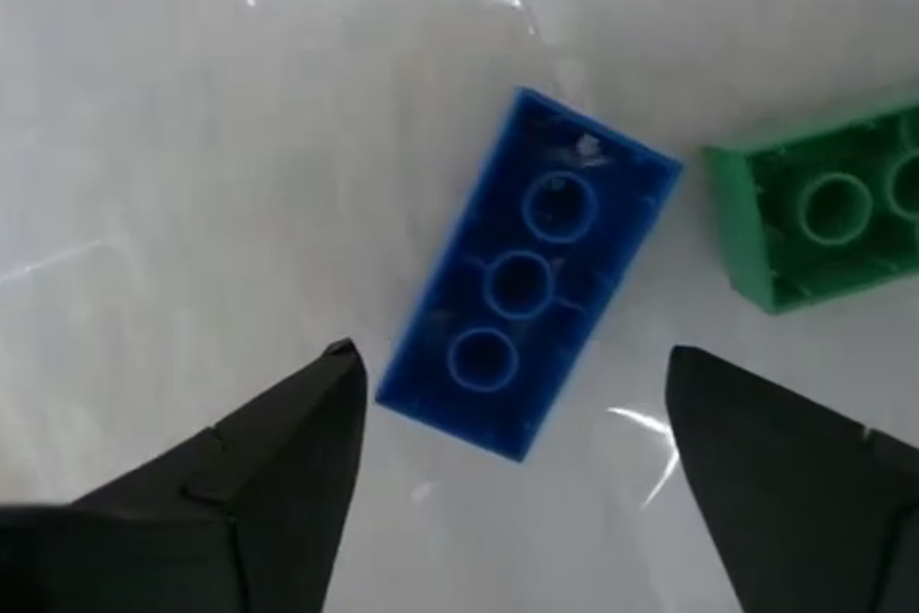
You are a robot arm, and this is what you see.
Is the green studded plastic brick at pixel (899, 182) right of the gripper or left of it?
Right
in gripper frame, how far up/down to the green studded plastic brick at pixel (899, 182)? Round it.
Up: 3 centimetres
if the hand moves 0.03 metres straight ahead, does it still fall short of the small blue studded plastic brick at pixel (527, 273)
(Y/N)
N
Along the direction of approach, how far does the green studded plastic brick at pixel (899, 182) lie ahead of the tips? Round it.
~2 centimetres
